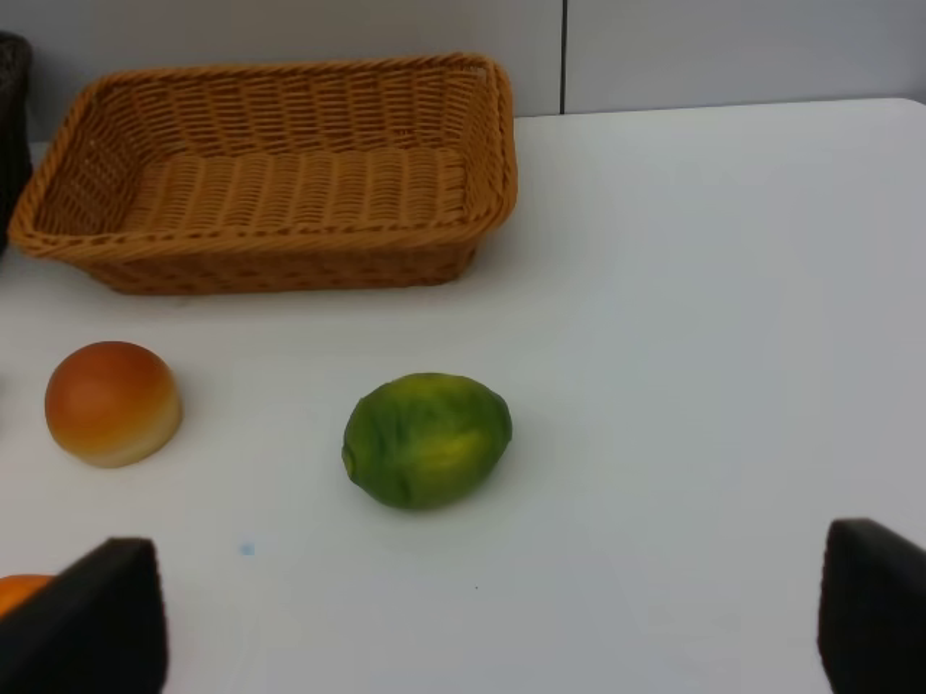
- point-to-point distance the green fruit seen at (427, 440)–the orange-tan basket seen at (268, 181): 30.5 cm
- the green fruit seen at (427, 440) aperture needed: 7.9 cm
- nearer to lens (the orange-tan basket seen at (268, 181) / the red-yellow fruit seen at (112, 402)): the red-yellow fruit
